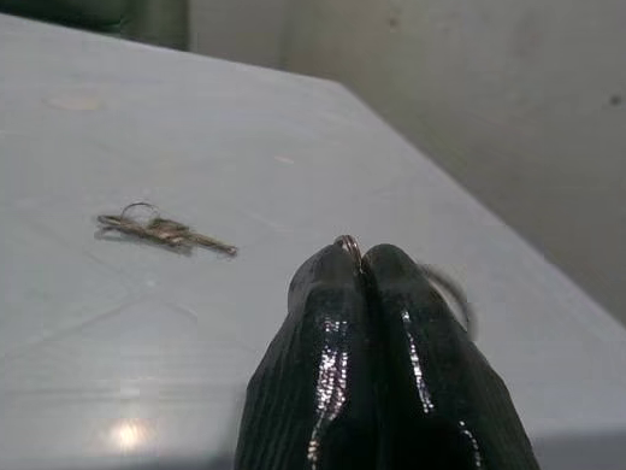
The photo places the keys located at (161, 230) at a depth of 0.295 m.
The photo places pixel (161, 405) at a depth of 0.194 m.
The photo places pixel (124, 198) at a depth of 0.322 m.
